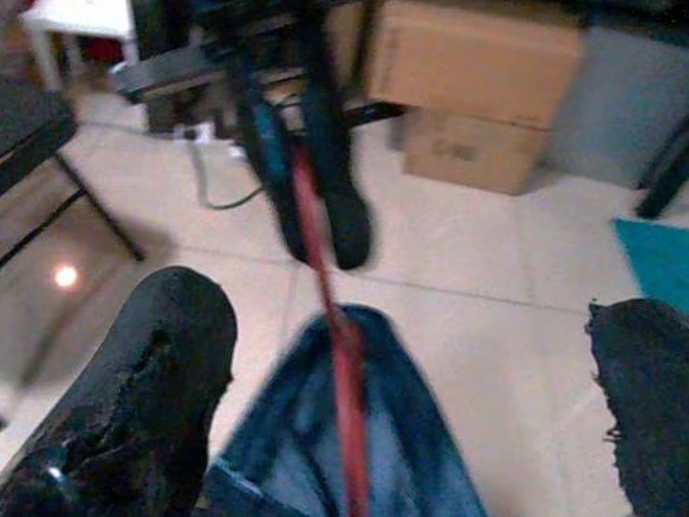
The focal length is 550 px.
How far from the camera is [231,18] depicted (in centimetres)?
18.1

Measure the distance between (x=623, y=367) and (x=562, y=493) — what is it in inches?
38.69

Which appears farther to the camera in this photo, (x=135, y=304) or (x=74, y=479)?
(x=135, y=304)

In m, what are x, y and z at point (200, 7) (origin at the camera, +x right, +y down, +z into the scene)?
(-0.046, -0.081, 0.177)

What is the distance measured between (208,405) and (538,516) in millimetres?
973

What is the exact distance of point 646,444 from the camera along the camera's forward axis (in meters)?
0.081

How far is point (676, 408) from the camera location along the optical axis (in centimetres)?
7.6

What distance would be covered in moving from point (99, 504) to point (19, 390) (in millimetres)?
1073

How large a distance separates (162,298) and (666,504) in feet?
0.272

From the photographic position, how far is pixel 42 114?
0.914 metres

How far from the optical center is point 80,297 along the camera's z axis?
108.3 centimetres

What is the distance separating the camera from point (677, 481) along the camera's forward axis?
7.5 centimetres

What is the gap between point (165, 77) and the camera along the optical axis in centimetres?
20.4

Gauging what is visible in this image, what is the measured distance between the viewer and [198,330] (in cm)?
8.6

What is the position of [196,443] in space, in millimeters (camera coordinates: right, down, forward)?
(-20, 25, 74)

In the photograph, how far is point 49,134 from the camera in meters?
0.901

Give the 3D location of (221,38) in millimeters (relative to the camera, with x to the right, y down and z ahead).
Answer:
(-41, -74, 185)

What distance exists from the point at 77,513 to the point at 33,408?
3.452ft
